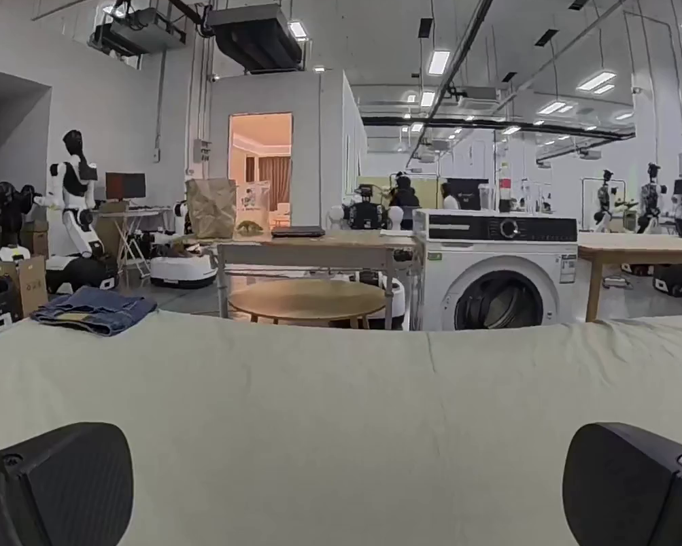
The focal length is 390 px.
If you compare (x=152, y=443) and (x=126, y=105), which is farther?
(x=126, y=105)

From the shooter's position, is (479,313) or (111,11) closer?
(479,313)

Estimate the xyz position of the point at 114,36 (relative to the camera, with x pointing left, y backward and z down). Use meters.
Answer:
(3.355, -4.320, -3.384)

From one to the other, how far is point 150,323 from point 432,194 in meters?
6.30

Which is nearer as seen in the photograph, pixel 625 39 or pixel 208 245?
pixel 208 245

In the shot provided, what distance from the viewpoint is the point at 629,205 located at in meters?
5.14

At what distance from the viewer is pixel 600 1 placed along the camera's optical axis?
17.449 ft

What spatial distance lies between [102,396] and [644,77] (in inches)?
304.06

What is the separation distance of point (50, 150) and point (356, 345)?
4865 mm

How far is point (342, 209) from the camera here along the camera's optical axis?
2.80m

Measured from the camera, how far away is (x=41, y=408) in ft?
1.42

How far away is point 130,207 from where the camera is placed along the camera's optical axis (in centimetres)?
479.2

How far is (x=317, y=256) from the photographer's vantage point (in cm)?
148.8

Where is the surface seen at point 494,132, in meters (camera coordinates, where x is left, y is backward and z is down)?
(-3.190, -7.239, -2.847)

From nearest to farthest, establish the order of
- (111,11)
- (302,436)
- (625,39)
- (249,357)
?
(302,436)
(249,357)
(111,11)
(625,39)

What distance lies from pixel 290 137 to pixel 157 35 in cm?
276.7

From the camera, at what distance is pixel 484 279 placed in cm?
132.4

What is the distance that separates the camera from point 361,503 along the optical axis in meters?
0.36

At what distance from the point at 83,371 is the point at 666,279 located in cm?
469.3

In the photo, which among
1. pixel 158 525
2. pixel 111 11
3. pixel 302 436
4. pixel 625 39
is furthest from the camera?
pixel 625 39

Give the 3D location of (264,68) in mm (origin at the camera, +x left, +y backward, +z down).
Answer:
(1288, -5734, -3369)

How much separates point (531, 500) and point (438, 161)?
7.92 metres

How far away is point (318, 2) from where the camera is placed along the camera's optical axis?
6665 millimetres
